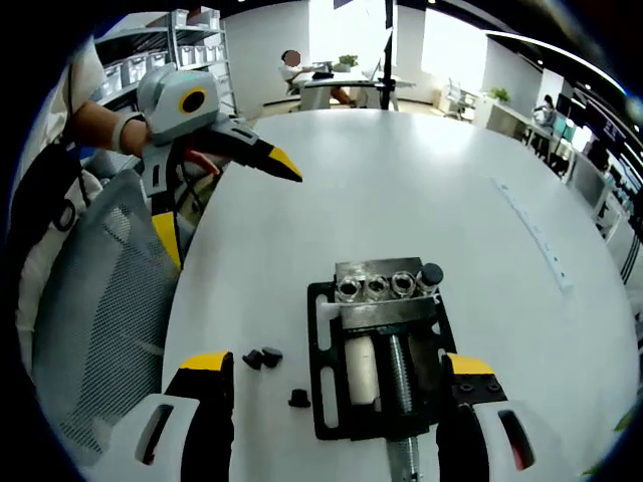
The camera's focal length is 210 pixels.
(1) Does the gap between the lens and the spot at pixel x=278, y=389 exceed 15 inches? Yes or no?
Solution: no
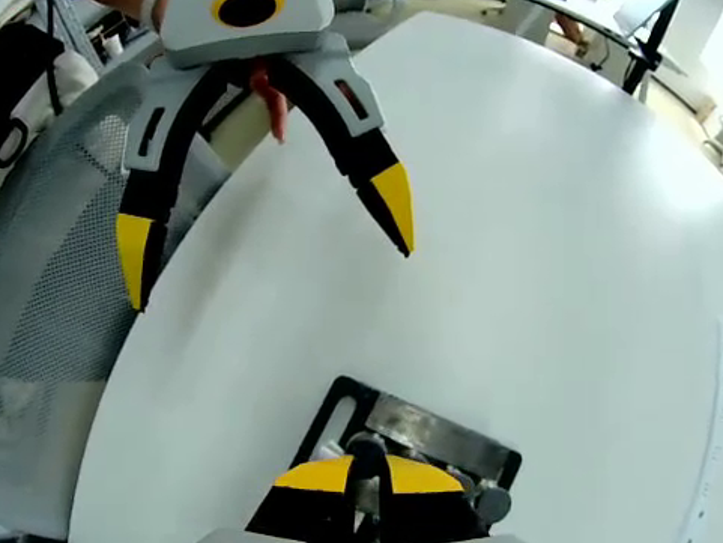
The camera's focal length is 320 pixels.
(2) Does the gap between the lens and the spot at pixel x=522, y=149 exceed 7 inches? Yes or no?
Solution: yes
